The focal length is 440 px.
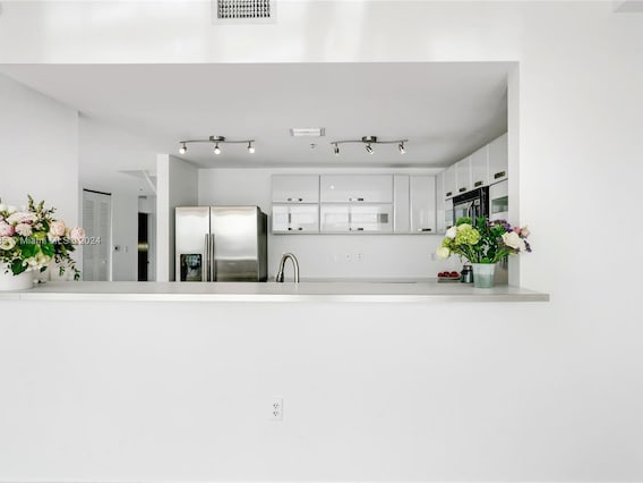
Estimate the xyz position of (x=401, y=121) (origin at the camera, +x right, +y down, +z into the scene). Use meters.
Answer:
(0.58, -0.87, 3.18)

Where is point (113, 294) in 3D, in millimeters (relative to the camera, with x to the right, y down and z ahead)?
(-926, 234, 1940)

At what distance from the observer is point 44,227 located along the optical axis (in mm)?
2021

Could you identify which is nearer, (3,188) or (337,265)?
(3,188)

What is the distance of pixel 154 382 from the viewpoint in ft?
7.03

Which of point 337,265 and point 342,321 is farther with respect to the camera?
point 337,265

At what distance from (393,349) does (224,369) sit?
83 centimetres

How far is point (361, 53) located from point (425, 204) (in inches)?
124

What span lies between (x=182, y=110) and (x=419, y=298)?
2035mm

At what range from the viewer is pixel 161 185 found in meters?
4.53

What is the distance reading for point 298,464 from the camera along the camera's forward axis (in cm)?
213

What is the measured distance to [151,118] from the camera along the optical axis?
312cm

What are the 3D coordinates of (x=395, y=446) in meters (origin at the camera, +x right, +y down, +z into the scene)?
(0.36, 0.99, 2.13)

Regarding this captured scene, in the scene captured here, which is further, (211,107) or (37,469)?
(211,107)

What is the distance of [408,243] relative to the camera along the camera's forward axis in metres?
5.35

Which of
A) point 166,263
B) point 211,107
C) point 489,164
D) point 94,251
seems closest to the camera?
point 211,107

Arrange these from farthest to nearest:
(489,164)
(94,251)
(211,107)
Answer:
(94,251)
(489,164)
(211,107)

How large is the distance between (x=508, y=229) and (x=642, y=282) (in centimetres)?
72

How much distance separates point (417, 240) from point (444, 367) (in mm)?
3339

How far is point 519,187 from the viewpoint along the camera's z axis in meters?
2.10

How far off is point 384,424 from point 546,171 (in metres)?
1.44

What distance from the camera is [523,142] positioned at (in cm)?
209

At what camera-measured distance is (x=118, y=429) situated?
84.3 inches
